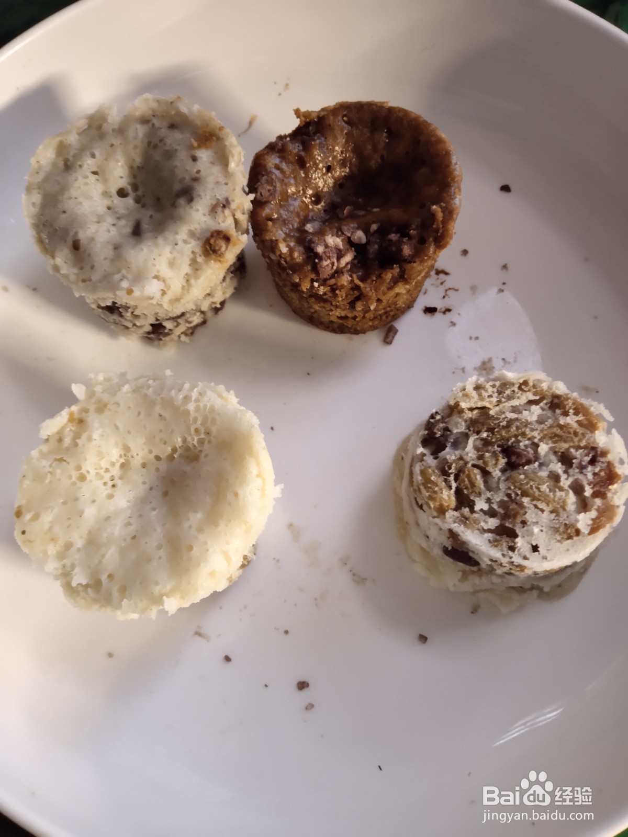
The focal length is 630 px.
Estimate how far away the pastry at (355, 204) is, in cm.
18.2
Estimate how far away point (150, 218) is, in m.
0.159
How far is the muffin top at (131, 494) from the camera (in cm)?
16.1
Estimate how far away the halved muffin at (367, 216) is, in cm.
18.2
